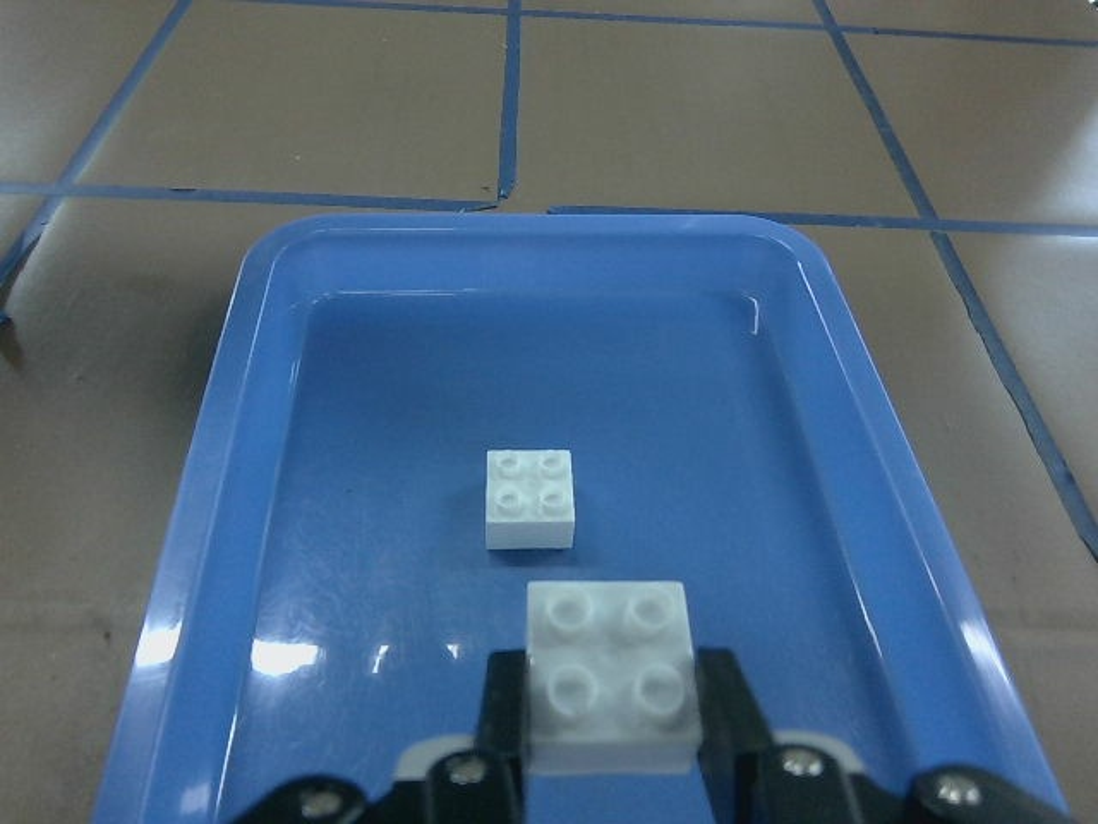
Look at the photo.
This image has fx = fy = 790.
Prompt: Tell me the distance from the viewpoint to the resting block at [530, 496]. I need it in centimeters. No need to be exact. Number only.
Response: 29

Prompt: What's the range from the camera to the held block at [611, 680]? I need it in centimeters. No need to be exact. Number only.
Response: 15

Prompt: How far should the jaws open to grab the resting block at [530, 496]? I need it in centimeters. No need to be exact. Number only.
Response: 3

Prompt: How far off is the resting block at [530, 496] from the held block at [611, 680]? I need it in centimeters. No need to be exact. Number only.
Response: 14

